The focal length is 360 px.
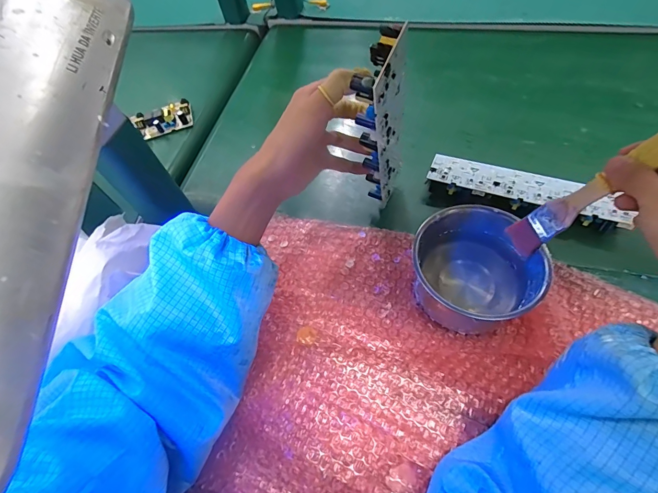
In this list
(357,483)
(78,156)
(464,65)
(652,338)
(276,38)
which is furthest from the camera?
(276,38)

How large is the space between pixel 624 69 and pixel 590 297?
46.6 cm

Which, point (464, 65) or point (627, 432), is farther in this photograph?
point (464, 65)

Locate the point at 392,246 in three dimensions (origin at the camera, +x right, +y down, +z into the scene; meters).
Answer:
(0.075, 0.001, 0.421)

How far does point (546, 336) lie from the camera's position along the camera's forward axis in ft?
1.040

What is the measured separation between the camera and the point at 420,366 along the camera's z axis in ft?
1.152

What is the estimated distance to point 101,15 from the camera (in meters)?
0.217

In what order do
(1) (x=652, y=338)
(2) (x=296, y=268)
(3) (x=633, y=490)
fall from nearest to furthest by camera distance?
1. (3) (x=633, y=490)
2. (1) (x=652, y=338)
3. (2) (x=296, y=268)

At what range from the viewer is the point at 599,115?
1.752 feet

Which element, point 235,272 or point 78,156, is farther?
point 235,272

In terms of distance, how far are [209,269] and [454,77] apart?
1.713 ft

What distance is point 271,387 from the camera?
0.359 metres

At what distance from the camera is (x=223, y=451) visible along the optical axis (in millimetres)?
339

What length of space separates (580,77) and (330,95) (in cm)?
52.9

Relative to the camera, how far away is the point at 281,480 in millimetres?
319

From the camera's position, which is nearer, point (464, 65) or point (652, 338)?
point (652, 338)

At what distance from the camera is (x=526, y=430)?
23.6cm

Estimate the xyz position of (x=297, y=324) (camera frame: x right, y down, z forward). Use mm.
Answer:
(-33, 84, 381)

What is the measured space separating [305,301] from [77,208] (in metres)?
0.261

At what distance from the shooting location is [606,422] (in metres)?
0.213

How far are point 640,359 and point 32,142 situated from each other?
325mm

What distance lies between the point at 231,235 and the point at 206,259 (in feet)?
0.118

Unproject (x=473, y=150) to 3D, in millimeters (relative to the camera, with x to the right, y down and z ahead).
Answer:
(213, -142, 526)
